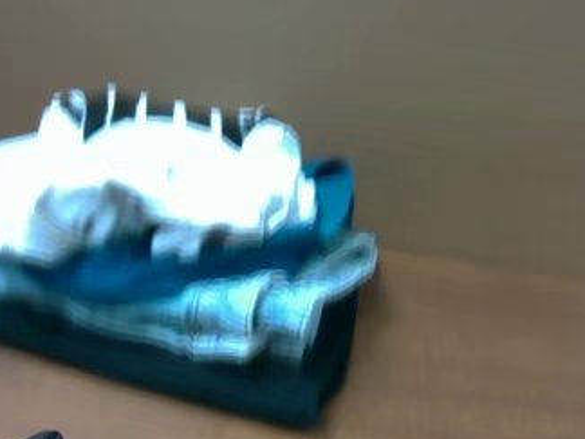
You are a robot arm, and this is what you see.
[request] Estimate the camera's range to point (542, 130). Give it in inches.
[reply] Approx. 21.8 in.
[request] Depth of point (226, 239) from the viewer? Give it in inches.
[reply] Approx. 15.6 in.
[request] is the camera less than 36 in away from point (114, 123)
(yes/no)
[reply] Yes.
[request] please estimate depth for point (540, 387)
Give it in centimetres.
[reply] Approx. 43.9 cm.
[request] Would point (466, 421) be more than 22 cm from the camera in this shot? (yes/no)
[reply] Yes.
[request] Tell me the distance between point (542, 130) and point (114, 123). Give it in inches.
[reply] Approx. 15.3 in.
